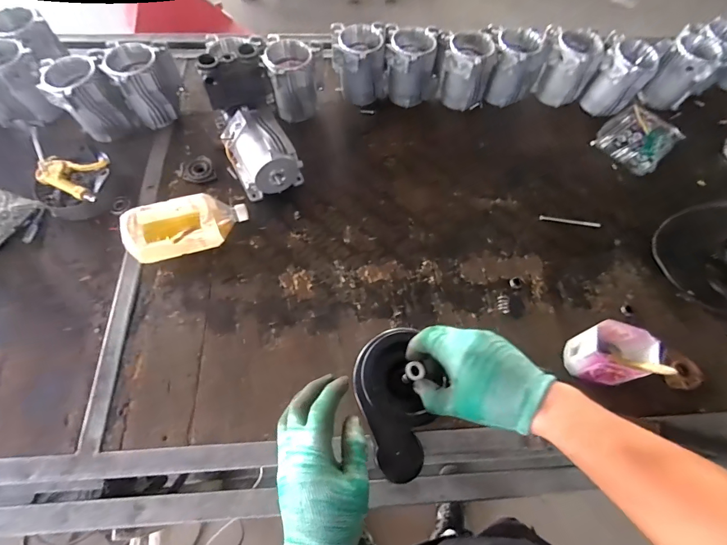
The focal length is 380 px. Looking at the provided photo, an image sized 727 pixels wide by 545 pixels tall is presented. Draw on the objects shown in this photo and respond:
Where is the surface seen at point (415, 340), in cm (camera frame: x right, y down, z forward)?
(5.7, 7.5, 41.2)

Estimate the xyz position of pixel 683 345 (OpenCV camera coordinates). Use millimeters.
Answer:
(587, 134, 689)

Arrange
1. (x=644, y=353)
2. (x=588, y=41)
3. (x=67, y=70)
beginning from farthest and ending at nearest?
(x=588, y=41) > (x=67, y=70) > (x=644, y=353)

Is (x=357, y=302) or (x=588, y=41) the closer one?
(x=357, y=302)

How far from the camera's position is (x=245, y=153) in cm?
71.6

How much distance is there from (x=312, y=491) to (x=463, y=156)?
73.4 cm

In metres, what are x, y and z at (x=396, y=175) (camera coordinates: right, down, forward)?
(0.075, -0.218, 0.839)

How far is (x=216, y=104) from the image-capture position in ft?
2.270

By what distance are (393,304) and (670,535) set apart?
17.91 inches

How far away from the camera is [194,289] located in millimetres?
682

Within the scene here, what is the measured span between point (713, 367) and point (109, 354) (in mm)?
1047

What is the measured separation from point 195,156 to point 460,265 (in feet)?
1.994

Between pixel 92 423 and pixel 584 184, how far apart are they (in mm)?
1043

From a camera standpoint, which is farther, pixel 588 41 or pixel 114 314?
pixel 588 41

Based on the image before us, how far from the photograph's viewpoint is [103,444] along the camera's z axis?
0.562 metres

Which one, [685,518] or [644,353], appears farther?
[644,353]

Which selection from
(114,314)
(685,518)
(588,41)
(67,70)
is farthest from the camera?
(588,41)

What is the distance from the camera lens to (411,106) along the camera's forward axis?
900 millimetres

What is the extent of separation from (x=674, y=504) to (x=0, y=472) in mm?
803

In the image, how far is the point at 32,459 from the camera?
0.546 meters

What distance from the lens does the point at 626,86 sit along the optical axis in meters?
0.842

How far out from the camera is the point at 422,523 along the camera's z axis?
45.91 inches

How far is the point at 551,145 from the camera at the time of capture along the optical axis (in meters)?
0.893
